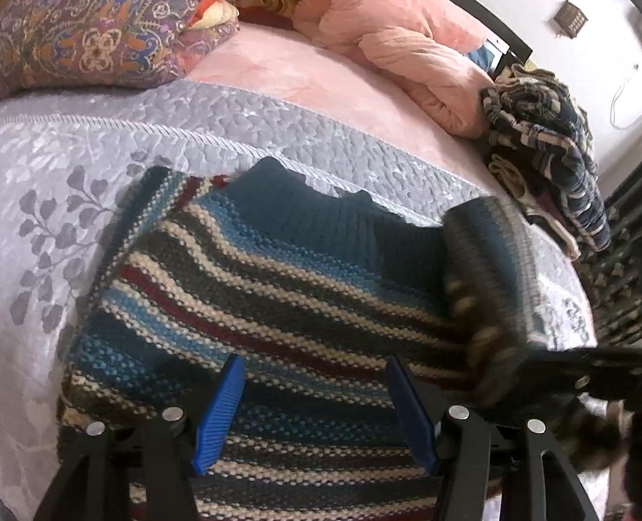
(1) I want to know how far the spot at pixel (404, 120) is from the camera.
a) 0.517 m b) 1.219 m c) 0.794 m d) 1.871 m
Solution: a
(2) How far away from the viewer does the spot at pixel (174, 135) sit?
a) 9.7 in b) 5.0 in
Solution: a
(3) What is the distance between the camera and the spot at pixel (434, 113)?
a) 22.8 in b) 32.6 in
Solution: a
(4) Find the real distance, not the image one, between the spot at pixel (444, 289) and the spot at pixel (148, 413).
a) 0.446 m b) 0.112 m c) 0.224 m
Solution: c
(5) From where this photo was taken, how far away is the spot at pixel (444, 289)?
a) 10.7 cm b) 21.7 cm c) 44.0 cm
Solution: b
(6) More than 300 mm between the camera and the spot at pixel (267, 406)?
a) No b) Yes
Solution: a
